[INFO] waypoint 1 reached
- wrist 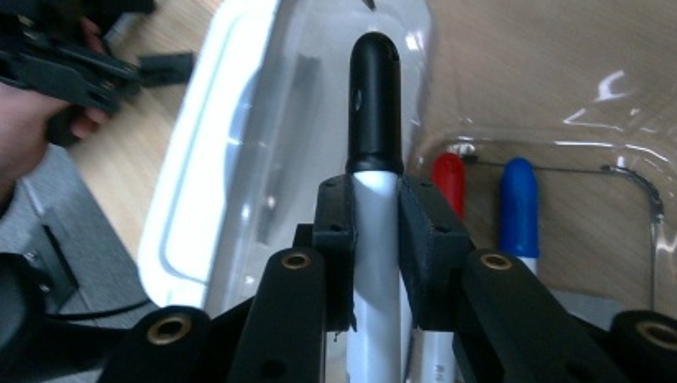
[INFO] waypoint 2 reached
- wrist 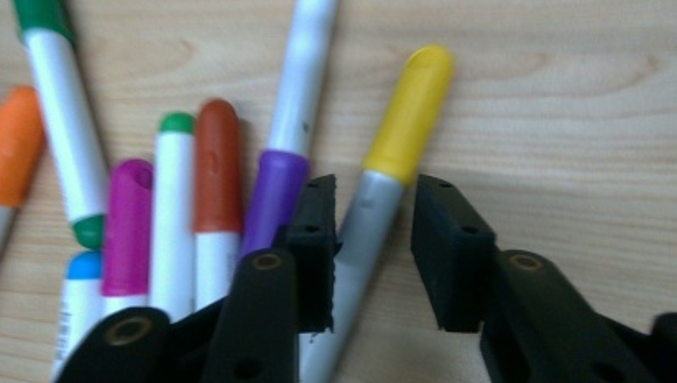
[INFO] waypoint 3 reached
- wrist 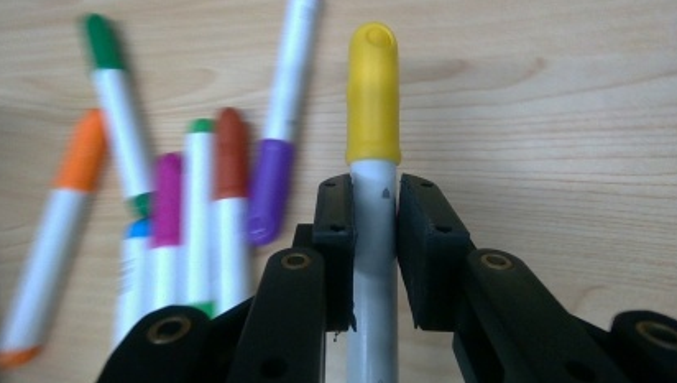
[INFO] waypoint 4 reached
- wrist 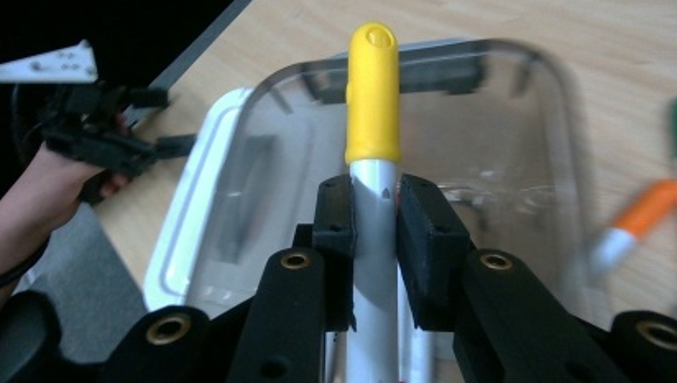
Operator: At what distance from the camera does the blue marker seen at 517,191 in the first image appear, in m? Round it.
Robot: 0.17 m
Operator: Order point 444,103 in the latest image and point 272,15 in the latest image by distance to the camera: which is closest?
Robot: point 444,103 in the latest image
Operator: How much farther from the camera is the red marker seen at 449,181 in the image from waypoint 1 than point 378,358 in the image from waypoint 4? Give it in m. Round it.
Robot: 0.09 m
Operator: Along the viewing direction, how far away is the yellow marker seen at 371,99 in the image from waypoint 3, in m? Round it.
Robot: 0.10 m
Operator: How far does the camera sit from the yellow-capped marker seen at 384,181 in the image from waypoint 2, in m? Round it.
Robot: 0.11 m
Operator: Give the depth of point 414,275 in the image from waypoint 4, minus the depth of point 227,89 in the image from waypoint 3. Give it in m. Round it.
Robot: -0.11 m
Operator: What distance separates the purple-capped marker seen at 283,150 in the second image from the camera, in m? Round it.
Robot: 0.11 m
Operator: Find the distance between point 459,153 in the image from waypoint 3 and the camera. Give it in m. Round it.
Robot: 0.16 m
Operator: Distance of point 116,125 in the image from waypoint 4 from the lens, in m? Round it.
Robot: 0.38 m
